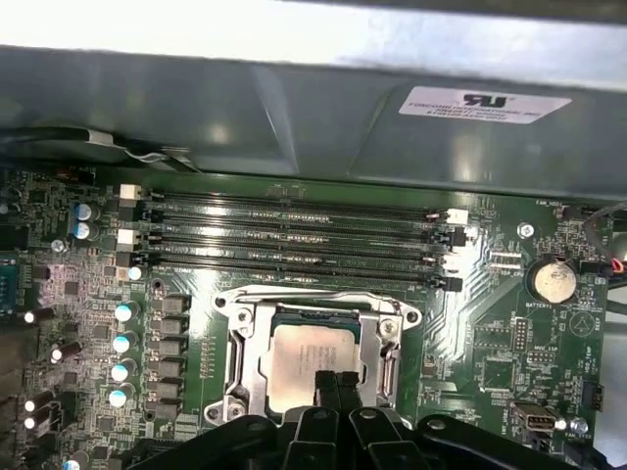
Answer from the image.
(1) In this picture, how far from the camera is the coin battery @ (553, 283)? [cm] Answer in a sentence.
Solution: The z-distance from the camera to the coin battery @ (553, 283) is 18.4 centimeters.
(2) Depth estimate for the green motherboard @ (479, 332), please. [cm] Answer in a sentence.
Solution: Along the camera's viewing axis, the green motherboard @ (479, 332) is 19.1 centimeters out.
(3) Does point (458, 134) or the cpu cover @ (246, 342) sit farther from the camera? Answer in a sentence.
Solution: Comparing how far point (458, 134) and the cpu cover @ (246, 342) are from the camera, the farther is the cpu cover @ (246, 342).
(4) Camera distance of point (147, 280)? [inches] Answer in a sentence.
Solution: The distance from the camera to point (147, 280) is 7.5 inches.
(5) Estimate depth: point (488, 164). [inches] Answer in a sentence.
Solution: Point (488, 164) sits 5.3 inches from the camera.
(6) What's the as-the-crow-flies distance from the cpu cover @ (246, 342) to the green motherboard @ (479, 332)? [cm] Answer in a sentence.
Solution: As the crow flies, the cpu cover @ (246, 342) to the green motherboard @ (479, 332) is 11.4 centimeters.
